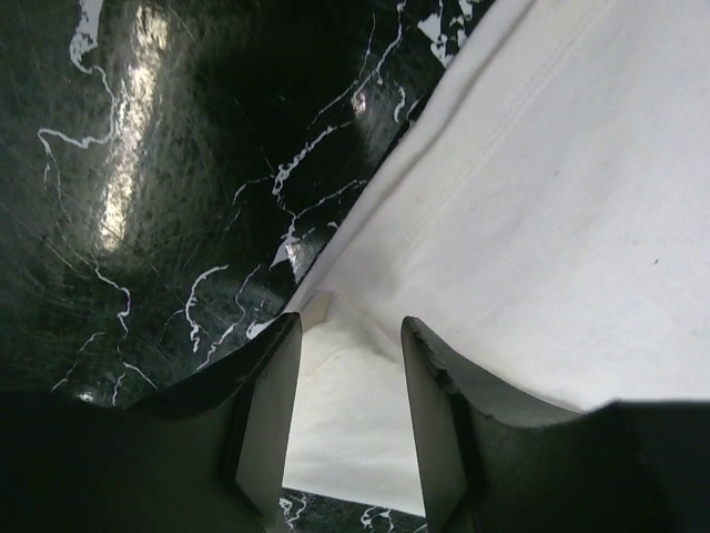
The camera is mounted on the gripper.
Are my fingertips within 15 centimeters of the cloth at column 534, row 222?
A: No B: Yes
B
